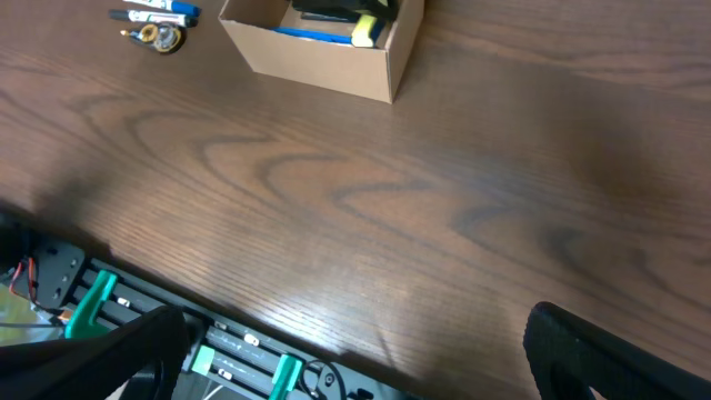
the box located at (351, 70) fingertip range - 34.6 cm
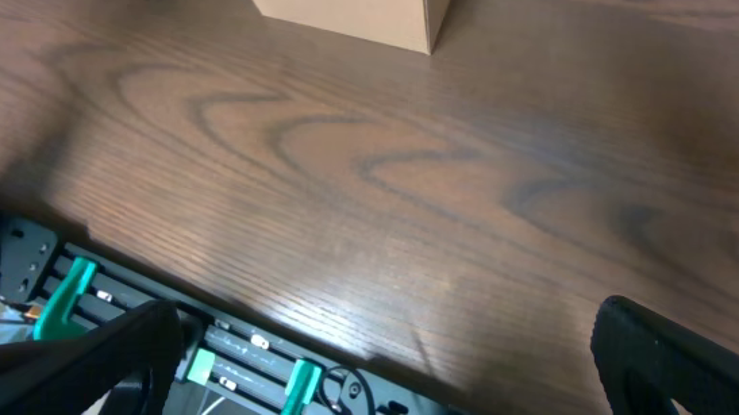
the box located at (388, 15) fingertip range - 34.1 cm
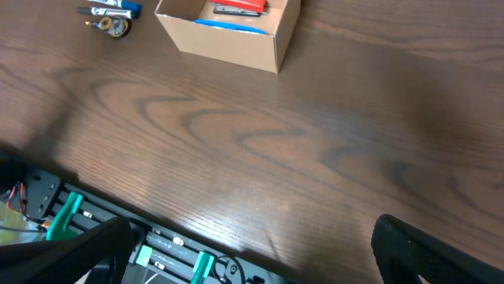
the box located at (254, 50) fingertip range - 34.3 cm
